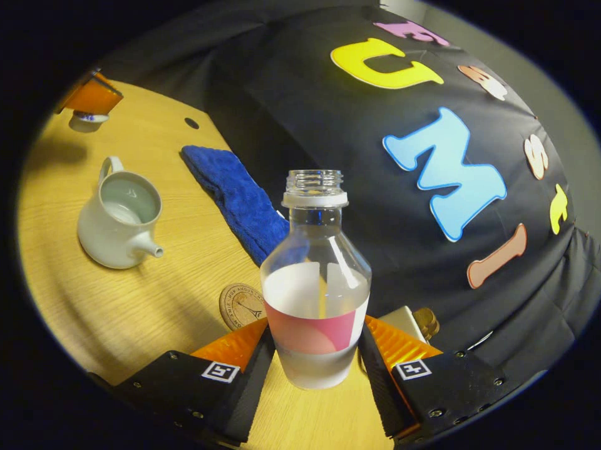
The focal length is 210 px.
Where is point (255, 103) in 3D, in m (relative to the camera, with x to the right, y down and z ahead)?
(-0.152, -0.444, 0.524)

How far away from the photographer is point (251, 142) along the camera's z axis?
1.881ft

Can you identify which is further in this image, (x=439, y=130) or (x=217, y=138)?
(x=217, y=138)

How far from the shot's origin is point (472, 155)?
1.299ft

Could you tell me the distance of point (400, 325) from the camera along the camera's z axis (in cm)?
37.2

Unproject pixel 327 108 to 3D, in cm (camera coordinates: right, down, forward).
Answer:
(7.3, -39.5, 49.9)

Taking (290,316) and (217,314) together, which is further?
(217,314)

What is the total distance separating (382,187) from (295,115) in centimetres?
35.4

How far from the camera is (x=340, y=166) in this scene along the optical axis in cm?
51.3

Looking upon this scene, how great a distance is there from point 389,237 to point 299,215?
1.540 feet

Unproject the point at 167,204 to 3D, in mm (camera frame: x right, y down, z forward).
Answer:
(-186, -33, 234)

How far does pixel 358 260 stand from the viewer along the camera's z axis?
93mm

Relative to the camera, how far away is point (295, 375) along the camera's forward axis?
0.107 metres

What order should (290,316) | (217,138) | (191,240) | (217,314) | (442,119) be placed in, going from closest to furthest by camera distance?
1. (290,316)
2. (217,314)
3. (191,240)
4. (442,119)
5. (217,138)

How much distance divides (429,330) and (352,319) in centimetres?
40.2

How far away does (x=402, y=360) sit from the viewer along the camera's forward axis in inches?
2.61

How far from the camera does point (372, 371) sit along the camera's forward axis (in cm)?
7.4

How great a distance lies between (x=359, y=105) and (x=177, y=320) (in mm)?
664

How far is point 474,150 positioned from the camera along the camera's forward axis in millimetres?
392

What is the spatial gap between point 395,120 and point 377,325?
1.913ft

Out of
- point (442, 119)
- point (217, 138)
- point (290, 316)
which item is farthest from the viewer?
point (217, 138)

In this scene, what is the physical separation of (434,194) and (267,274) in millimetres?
528

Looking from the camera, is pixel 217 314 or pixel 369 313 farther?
pixel 369 313
